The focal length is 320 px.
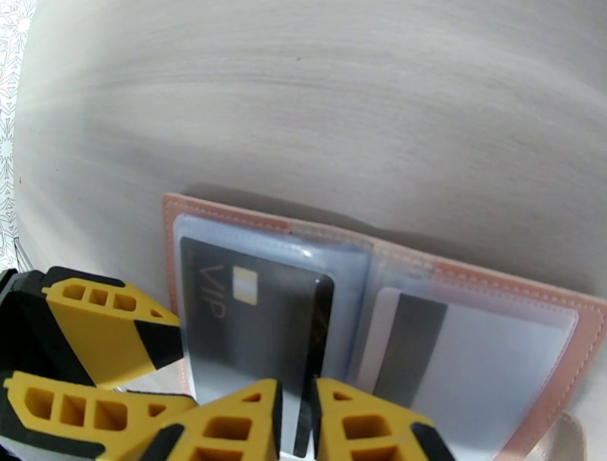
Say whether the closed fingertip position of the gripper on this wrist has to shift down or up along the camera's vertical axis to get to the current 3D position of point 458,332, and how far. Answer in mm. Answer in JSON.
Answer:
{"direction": "up", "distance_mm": 23}

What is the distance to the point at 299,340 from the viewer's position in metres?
0.086

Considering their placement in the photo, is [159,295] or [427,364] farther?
[159,295]

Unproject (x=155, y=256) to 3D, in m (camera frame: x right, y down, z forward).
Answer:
(-0.067, 0.010, 0.135)

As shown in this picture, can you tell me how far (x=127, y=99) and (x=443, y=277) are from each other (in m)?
0.149

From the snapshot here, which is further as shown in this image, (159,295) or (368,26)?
(159,295)

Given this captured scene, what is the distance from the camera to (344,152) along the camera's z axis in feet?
0.269

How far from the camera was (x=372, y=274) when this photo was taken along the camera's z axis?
0.269 ft

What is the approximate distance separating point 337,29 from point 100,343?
137 mm

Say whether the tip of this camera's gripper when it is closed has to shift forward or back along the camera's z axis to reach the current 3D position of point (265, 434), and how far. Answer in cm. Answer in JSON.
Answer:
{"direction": "back", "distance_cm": 2.9}

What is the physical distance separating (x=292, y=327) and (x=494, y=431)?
0.077 meters

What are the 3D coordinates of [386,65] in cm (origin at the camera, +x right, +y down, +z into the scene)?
(2.1, -4.3, 7.1)

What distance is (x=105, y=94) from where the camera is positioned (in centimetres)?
13.3

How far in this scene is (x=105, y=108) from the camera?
13.6 centimetres

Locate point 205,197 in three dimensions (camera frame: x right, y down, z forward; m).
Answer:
(-0.034, -0.013, 0.110)

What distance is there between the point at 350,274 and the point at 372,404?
35mm

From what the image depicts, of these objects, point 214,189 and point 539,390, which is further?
point 214,189

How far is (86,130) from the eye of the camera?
0.496 feet

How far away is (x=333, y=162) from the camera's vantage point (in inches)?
3.32

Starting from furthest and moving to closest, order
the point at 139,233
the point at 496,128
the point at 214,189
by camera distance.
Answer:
1. the point at 139,233
2. the point at 214,189
3. the point at 496,128

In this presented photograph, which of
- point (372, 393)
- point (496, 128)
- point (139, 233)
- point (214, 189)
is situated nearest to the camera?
point (496, 128)

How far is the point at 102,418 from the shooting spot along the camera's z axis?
6.5 centimetres

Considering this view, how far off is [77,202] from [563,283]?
249 mm

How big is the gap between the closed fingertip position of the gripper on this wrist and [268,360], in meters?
0.017

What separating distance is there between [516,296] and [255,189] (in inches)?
3.23

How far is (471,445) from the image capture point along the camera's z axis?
0.076m

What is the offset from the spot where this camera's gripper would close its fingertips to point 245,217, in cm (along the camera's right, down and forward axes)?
(-2.0, -5.4, 0.8)
